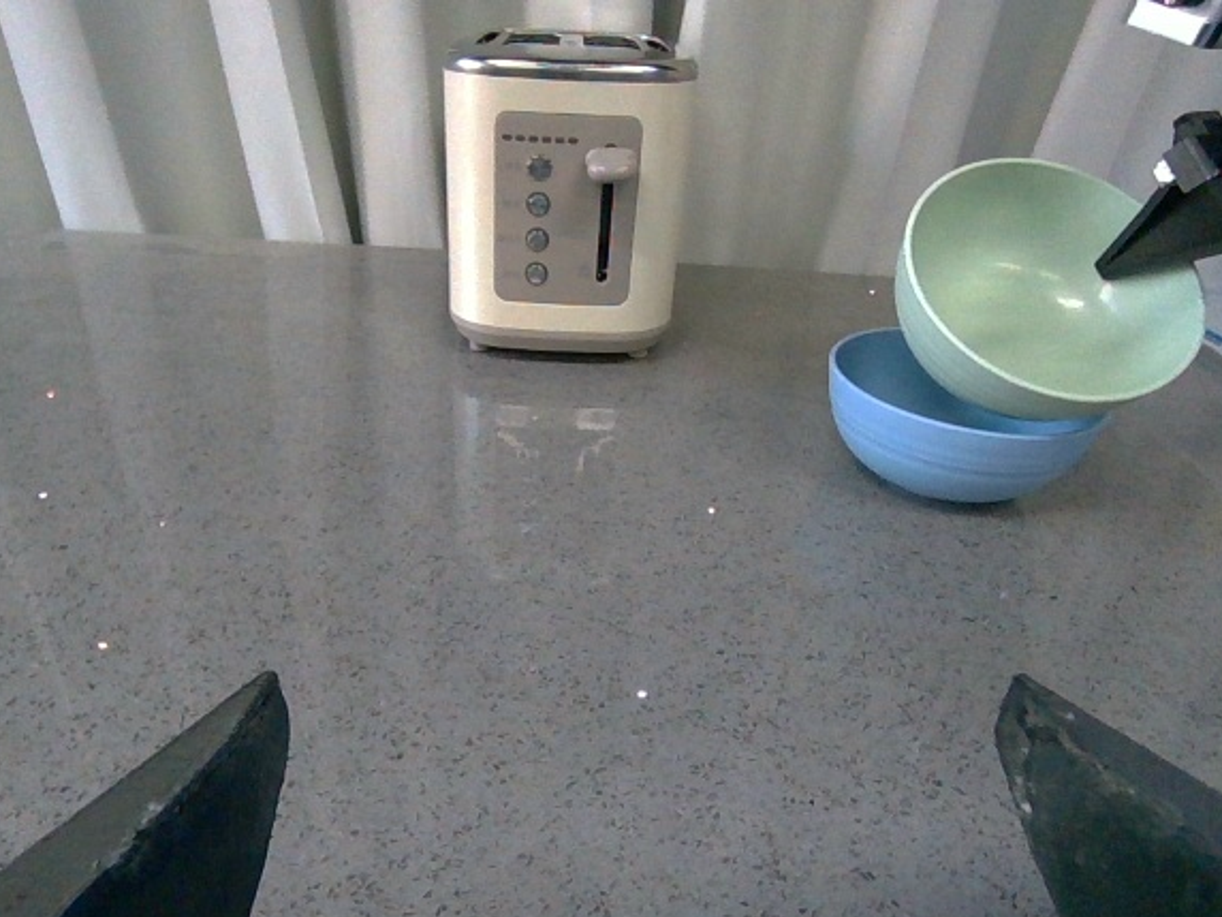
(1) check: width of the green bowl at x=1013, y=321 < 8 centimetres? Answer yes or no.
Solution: no
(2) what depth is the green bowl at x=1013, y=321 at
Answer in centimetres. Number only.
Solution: 44.9
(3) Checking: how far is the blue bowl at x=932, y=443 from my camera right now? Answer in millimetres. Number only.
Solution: 388
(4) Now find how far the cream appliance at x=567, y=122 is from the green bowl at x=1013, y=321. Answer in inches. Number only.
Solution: 10.5
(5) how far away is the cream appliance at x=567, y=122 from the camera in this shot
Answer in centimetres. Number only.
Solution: 48.3
